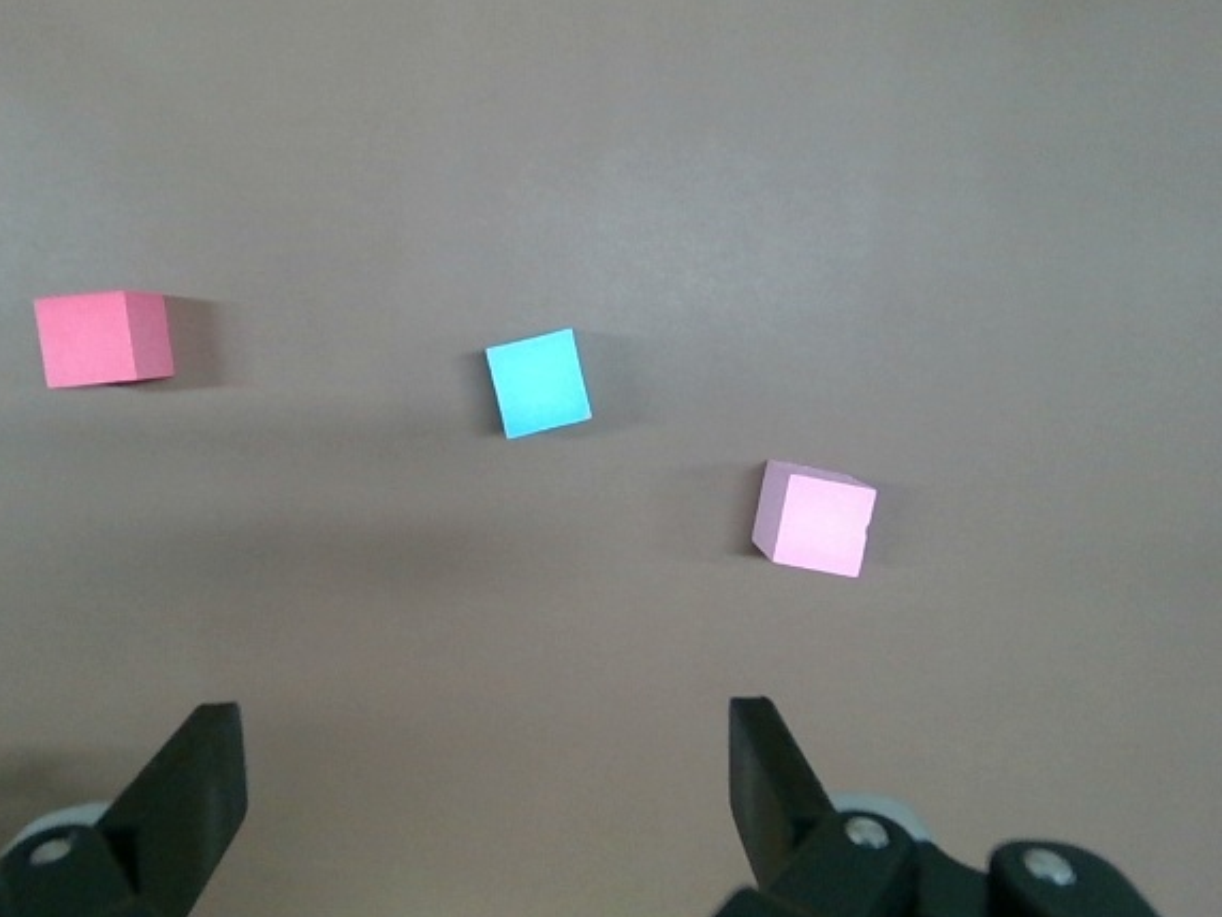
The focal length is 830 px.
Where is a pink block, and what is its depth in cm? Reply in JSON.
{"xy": [815, 516], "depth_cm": 54.9}
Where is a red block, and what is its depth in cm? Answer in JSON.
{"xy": [103, 338], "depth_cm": 52.9}
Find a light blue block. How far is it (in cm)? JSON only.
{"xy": [539, 383], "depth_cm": 53.9}
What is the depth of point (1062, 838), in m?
0.64
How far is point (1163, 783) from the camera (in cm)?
63.0
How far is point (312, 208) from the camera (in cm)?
58.5
